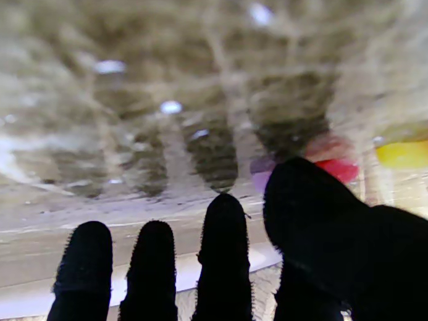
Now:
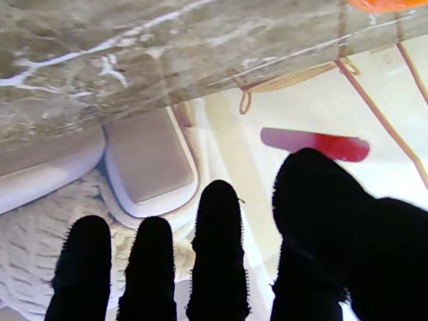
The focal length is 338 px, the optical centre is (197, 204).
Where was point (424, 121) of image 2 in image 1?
out of view
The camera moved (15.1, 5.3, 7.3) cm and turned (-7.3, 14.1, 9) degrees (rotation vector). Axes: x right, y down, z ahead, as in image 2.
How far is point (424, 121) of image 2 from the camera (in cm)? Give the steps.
Same point in image 1: out of view, so can't triangulate
Depth by eye ≈ 44.4 cm
